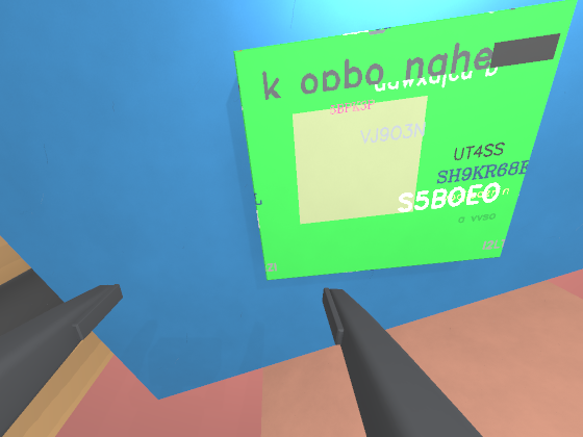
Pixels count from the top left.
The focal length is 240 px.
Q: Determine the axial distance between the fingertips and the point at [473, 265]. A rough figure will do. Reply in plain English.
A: Ignoring sideways offset, the point at [473, 265] is ahead of the fingertips along the gripper's pointing direction by 12 centimetres.
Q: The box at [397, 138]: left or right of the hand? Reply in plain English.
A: The box at [397, 138] lies to the gripper's right.
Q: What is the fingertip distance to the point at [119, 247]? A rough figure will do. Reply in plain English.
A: Straight-line range from the fingertips to the point at [119, 247]: 17 centimetres.
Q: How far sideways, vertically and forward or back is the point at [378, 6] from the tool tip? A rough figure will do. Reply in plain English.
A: The gripper-frame move from the fingertips to the point at [378, 6] is 9 centimetres right, 13 centimetres up and 12 centimetres forward.
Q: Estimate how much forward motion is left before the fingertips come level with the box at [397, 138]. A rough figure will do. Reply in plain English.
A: To be level with the box at [397, 138], the gripper must still advance 9 centimetres.
